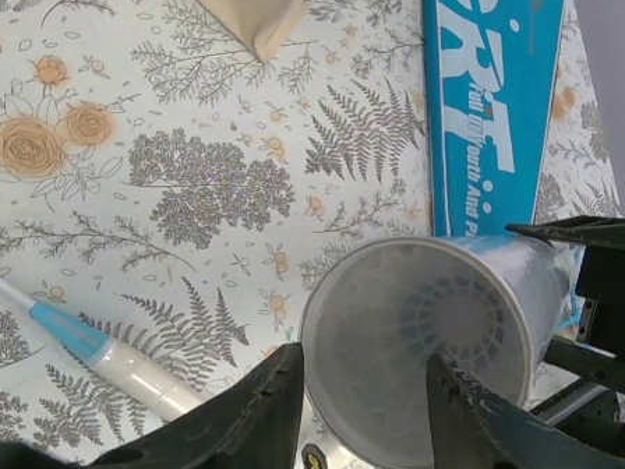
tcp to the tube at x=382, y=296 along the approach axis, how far about 2.5 centimeters
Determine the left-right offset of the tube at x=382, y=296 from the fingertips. right 0.6 centimeters
